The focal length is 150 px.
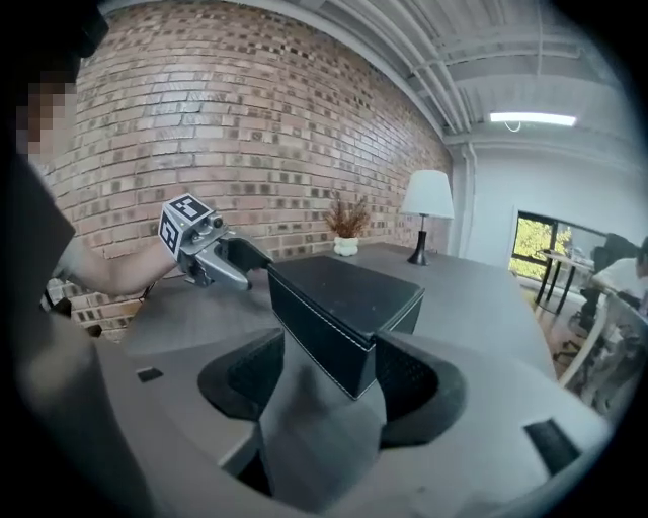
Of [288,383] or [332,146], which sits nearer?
[288,383]

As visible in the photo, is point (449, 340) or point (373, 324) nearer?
point (373, 324)

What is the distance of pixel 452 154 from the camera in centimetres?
218.7

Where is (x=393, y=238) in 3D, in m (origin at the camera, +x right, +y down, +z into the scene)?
(0.617, -0.189, 1.334)

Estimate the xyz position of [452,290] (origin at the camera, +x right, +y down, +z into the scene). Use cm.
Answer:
(34.5, 8.9, 34.5)

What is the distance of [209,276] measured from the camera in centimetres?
20.0

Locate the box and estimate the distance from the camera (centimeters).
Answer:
[345,292], 16.4 centimeters

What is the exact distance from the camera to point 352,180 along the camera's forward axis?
2.946ft

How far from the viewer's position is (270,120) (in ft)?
1.74

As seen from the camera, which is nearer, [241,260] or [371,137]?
[241,260]

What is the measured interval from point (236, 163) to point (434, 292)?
82.3cm

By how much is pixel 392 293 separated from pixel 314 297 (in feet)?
0.28

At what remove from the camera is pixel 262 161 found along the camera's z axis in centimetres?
56.9

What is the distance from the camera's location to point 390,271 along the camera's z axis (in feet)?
1.64

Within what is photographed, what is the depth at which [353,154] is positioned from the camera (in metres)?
0.85

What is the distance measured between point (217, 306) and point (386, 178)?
1.32 metres

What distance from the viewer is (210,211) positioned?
0.717 ft

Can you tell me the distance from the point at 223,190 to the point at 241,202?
0.09 meters
